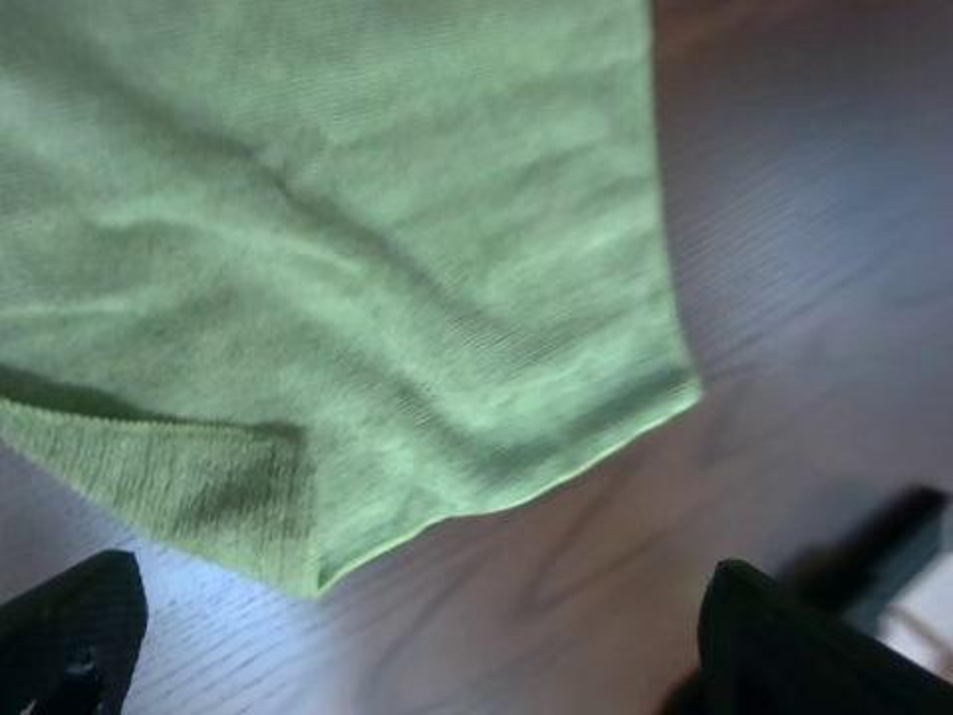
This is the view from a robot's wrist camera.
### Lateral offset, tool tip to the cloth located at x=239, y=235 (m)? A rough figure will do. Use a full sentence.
Compared with the fingertips, the cloth located at x=239, y=235 sits off to the side by 0.06 meters to the left.

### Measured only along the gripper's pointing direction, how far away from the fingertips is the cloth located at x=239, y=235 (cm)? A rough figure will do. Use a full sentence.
Along the tool axis, the cloth located at x=239, y=235 sits beyond the tool tip by 15 centimeters.

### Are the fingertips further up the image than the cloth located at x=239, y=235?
No.

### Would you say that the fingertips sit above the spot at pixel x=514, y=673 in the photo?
Yes.

